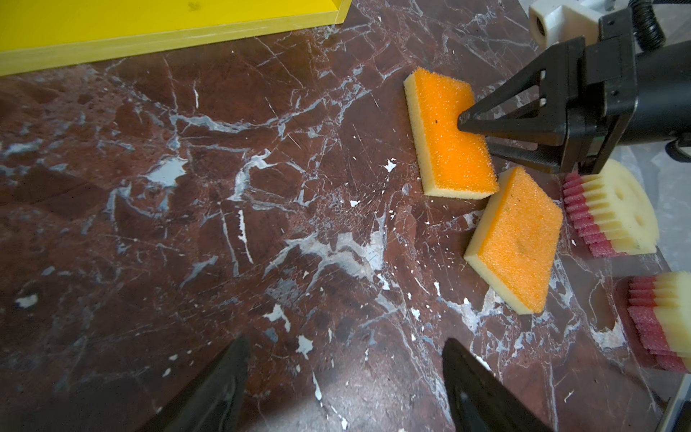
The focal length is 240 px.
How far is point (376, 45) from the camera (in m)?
0.246
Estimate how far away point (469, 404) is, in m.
0.075
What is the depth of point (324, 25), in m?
0.225
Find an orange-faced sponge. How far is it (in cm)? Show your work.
Pixel: (512, 248)
Endpoints: (479, 222), (554, 255)
Size in the image = √((554 - 479)² + (255 - 222)²) = 82 px
Actual size ≈ 7.5 cm
Distance from the camera = focal length · actual size / size in the image = 240 · 7.5 / 82 = 22.0 cm
